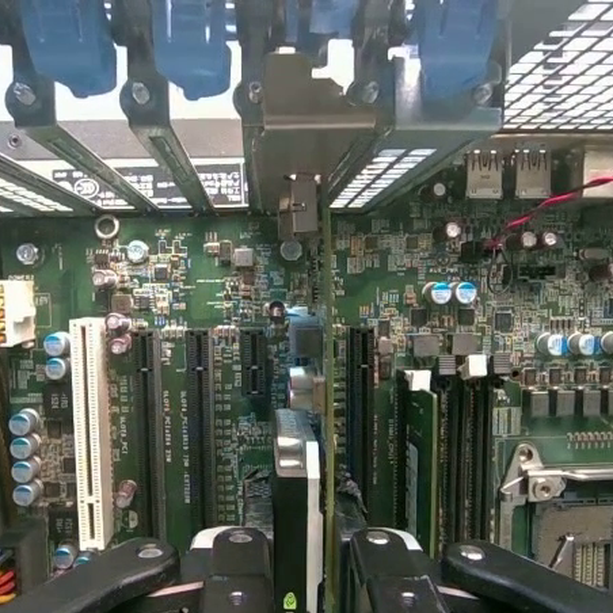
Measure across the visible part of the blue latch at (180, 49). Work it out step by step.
Actual span ≈ 1.1 cm
Opposite edges: (155, 50), (228, 48)
Apparent span = √((228 - 155)² + (50 - 48)²) = 73 px
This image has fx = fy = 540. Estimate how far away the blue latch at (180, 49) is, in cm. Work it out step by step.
Depth = focal length × actual span / apparent span = 540 × 1.1 / 73 = 8.1 cm
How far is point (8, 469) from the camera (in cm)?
20.3
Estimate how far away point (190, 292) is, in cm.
20.5
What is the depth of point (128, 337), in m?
0.199
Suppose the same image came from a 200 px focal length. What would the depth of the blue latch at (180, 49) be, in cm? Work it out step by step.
Depth = focal length × actual span / apparent span = 200 × 1.1 / 73 = 3.0 cm
